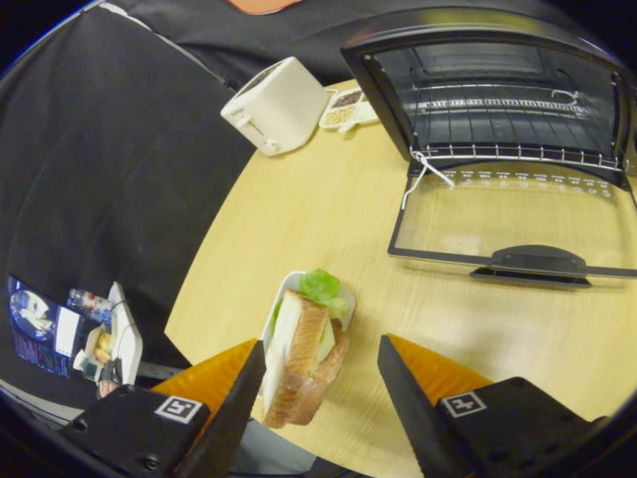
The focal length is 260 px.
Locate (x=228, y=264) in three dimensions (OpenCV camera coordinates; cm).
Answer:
(-16.4, 5.2, 44.6)

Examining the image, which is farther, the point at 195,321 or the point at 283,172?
the point at 283,172

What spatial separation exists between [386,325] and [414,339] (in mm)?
35

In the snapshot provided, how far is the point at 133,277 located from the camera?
0.71m

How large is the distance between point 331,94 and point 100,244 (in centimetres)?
83.5

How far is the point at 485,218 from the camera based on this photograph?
0.23 meters

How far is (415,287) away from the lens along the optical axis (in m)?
0.24

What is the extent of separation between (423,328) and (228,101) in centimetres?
99.3

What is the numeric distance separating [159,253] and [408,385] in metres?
0.90

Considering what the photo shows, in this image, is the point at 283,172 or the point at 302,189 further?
the point at 283,172

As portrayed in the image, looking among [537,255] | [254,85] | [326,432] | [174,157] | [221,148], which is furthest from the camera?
[221,148]

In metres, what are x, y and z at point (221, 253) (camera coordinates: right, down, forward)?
(-0.188, 0.031, 0.477)

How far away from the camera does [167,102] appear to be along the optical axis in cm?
64.2

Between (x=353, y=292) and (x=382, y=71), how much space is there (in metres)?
0.26

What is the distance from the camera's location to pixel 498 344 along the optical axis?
0.547 feet

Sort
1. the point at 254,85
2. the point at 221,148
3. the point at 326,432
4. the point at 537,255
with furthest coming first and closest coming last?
the point at 221,148 > the point at 254,85 > the point at 326,432 > the point at 537,255

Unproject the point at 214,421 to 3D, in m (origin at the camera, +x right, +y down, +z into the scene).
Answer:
(-0.036, 0.071, 0.061)

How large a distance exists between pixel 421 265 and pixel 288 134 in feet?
1.16

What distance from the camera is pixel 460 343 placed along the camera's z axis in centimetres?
18.9

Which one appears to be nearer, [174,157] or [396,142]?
[396,142]

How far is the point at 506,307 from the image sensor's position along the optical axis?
0.592 feet

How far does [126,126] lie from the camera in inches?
22.47

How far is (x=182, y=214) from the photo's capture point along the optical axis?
2.637ft
